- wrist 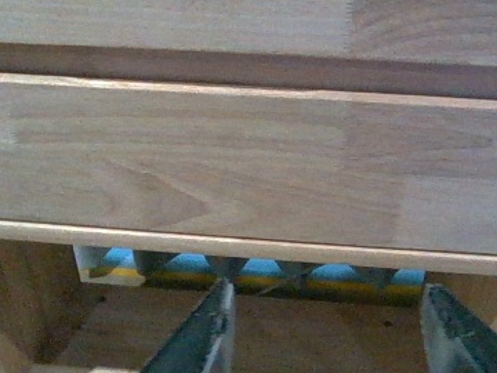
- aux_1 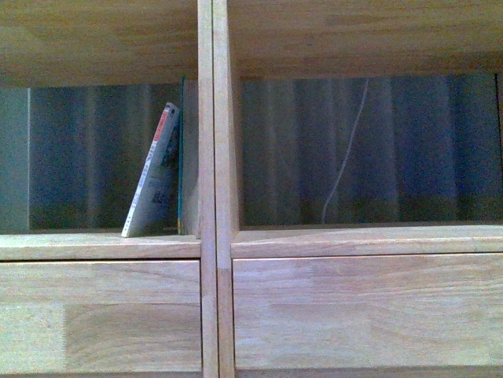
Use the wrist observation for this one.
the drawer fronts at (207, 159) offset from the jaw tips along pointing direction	297 millimetres
